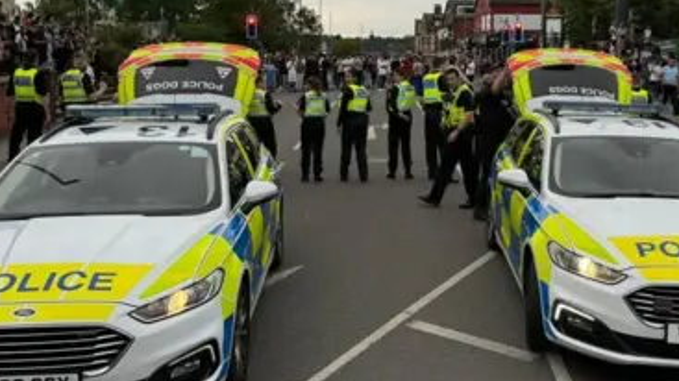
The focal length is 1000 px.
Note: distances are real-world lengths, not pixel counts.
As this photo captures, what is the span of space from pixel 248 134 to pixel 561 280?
3622 mm

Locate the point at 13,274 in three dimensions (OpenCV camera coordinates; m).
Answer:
(-1.63, 0.42, 5.23)

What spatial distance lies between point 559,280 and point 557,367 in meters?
0.60

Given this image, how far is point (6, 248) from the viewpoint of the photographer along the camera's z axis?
560cm

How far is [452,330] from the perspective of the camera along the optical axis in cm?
699

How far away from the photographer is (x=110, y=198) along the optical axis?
6.40 meters

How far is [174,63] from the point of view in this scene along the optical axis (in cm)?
1416

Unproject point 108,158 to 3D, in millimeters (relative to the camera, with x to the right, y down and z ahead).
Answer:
(-1527, -218, 6821)

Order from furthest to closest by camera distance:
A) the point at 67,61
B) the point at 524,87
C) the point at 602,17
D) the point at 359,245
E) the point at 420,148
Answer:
the point at 602,17, the point at 67,61, the point at 420,148, the point at 524,87, the point at 359,245

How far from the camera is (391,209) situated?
41.0 feet

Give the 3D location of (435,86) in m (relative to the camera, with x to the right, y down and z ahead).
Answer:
(1.43, -1.55, 14.79)

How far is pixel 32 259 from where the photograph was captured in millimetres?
5405

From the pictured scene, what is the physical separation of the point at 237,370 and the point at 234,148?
2272mm

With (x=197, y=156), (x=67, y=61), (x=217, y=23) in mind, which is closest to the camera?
(x=197, y=156)

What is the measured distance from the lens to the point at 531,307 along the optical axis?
20.7 ft

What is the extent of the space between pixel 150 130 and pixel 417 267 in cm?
289

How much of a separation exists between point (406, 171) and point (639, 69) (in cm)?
1426

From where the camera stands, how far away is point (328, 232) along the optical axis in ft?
35.8

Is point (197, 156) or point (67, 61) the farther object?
point (67, 61)

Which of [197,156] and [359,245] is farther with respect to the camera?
[359,245]

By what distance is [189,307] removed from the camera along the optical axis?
515 cm

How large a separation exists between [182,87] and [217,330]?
9032 millimetres

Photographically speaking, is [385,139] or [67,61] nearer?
[385,139]
